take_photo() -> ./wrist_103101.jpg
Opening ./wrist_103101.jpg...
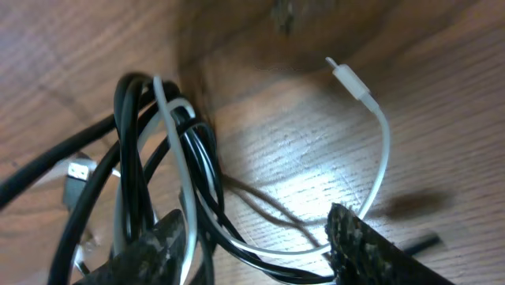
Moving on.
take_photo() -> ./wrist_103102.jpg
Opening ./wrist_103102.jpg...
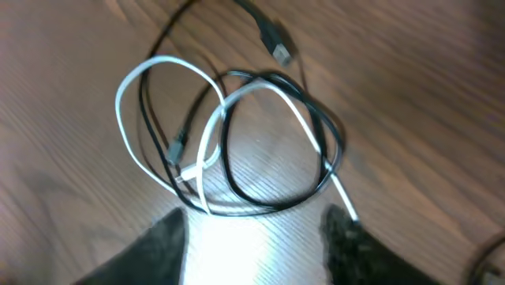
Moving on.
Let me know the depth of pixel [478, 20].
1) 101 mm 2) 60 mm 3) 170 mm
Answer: 3) 170 mm
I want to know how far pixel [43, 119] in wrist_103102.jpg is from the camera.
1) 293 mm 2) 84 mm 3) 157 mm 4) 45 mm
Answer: 1) 293 mm
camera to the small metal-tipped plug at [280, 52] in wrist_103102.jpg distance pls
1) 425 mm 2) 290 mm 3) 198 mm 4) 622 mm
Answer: 3) 198 mm
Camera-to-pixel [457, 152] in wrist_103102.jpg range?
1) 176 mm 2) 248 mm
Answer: 1) 176 mm
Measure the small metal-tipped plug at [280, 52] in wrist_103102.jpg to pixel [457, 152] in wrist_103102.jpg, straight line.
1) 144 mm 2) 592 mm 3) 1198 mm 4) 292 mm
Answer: 1) 144 mm
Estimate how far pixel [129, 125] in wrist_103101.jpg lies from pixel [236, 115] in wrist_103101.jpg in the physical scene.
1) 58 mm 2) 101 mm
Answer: 1) 58 mm
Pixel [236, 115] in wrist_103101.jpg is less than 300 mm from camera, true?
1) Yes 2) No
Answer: 1) Yes
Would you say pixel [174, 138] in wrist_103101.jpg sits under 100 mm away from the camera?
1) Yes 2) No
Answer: 2) No
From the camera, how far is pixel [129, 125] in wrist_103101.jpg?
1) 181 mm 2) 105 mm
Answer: 2) 105 mm
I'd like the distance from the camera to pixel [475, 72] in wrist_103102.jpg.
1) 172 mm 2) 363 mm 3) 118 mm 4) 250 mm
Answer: 1) 172 mm
